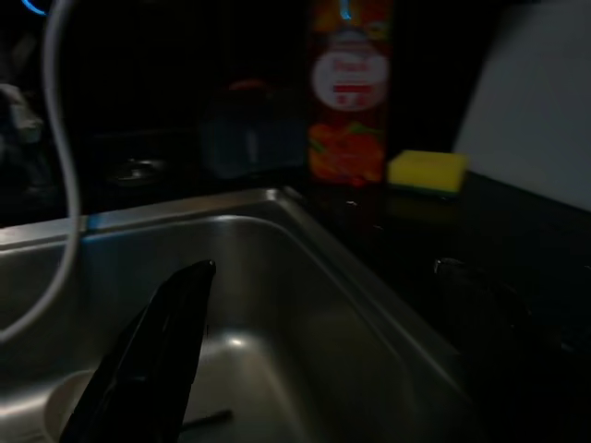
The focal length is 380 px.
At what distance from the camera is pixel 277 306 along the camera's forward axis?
1.444 ft

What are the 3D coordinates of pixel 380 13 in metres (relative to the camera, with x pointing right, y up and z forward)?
(0.079, 0.190, 0.357)

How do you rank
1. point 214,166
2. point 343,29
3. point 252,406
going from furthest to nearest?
point 214,166, point 252,406, point 343,29

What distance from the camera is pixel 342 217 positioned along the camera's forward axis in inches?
14.09

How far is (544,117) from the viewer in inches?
15.62

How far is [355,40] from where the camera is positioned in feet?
1.195

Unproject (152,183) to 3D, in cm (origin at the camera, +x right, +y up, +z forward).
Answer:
(-17.0, 3.6, 44.0)

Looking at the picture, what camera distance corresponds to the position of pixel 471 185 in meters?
0.424

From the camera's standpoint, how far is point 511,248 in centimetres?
29.6

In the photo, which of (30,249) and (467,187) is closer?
(30,249)

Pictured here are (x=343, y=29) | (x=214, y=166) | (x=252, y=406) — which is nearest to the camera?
(x=343, y=29)

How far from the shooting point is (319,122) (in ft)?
1.327

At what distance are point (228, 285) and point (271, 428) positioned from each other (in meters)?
0.164

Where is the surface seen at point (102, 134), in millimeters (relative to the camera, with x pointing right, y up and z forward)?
(-241, 98, 460)

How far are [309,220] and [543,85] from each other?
0.287 meters

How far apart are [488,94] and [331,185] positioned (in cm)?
22.2

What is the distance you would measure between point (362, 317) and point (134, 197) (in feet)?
0.943

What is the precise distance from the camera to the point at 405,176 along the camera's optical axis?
0.400 meters

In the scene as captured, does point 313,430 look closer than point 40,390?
Yes

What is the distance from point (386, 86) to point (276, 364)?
1.091 feet

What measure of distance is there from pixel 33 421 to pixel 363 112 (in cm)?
47.5

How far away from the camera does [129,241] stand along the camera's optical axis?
1.338ft

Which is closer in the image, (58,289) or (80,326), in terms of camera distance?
(58,289)
